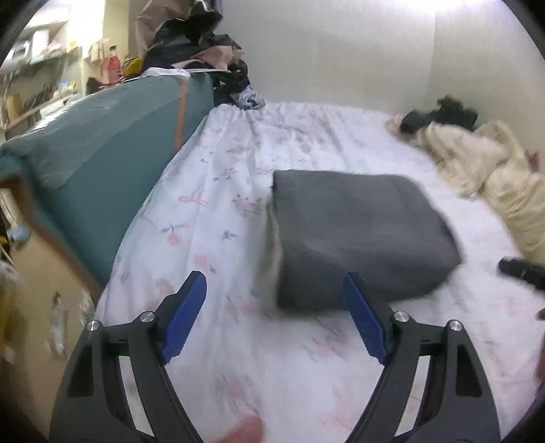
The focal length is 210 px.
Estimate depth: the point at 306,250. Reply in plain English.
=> Maybe 19.2 cm.
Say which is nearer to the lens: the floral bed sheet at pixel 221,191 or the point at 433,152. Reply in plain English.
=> The floral bed sheet at pixel 221,191, I think.
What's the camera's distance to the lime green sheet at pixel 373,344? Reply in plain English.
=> This image doesn't seem to have a lime green sheet in it.
